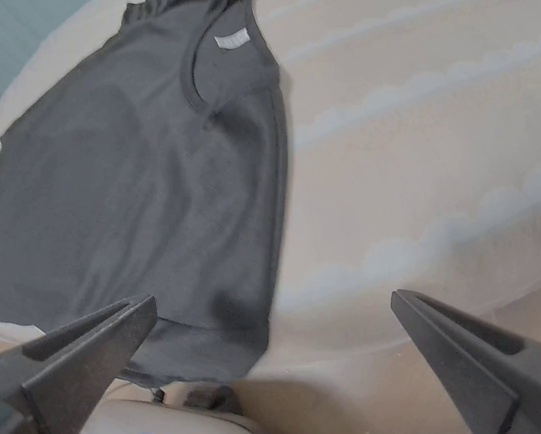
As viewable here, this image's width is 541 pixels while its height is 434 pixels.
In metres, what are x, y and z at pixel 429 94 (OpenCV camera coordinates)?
(0.090, -0.064, 0.120)

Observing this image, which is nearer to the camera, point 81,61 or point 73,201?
point 73,201

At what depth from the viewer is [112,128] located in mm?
214

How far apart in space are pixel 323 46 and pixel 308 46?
0.01 metres

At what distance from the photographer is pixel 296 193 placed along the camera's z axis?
0.432 ft

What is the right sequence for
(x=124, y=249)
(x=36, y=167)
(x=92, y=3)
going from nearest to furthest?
(x=124, y=249) < (x=36, y=167) < (x=92, y=3)

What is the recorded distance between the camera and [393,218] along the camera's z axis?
4.43 inches

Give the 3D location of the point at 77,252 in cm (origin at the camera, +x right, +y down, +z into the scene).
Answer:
(-14.8, 3.3, 17.3)

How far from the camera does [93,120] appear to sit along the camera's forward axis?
23.6 cm

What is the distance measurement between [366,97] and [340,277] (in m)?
0.10

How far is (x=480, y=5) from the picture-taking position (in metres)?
0.12

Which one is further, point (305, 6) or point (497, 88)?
point (305, 6)

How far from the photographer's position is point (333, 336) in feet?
0.41

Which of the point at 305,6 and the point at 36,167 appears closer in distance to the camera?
the point at 305,6

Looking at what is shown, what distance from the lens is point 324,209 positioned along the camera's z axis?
0.409ft

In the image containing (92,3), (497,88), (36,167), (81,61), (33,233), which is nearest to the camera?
(497,88)

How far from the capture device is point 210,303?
128 mm

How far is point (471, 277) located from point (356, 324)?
5.7cm

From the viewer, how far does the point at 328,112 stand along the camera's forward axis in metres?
0.14

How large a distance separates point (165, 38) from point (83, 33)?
52.5 cm

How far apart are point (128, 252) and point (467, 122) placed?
0.21 meters

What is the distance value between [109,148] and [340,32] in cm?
21.9

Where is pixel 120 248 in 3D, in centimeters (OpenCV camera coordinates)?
(-9.7, 2.3, 15.6)
